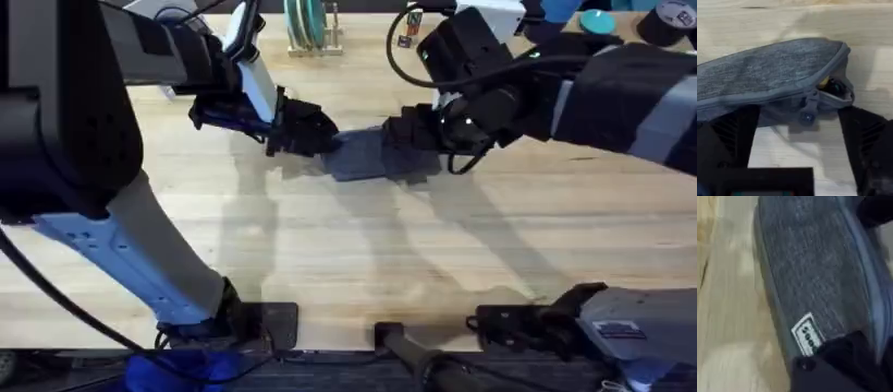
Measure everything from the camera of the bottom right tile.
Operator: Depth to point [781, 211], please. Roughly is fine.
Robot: Around 28 centimeters.
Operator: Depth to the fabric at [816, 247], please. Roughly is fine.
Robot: Around 24 centimeters.
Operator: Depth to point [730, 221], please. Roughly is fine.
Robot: Around 34 centimeters.
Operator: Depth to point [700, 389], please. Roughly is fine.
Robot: Around 24 centimeters.
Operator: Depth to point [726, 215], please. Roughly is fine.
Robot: Around 34 centimeters.
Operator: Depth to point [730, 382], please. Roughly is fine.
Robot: Around 25 centimeters.
